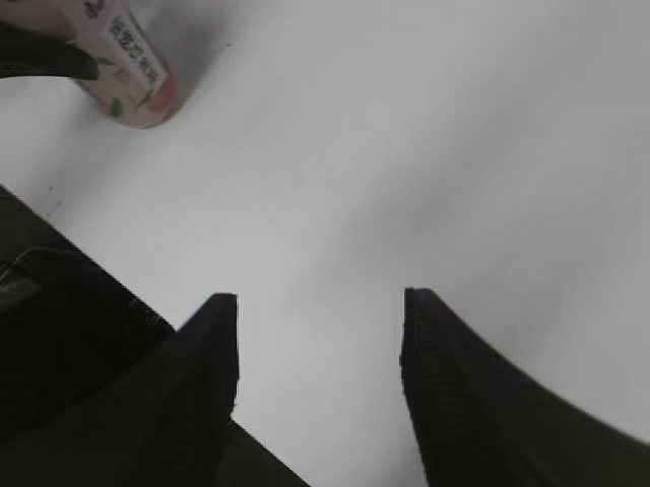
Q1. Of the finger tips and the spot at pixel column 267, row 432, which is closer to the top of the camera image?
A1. the finger tips

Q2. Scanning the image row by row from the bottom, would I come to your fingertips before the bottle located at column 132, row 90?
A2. yes

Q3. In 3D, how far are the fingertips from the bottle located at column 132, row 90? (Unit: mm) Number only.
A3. 289

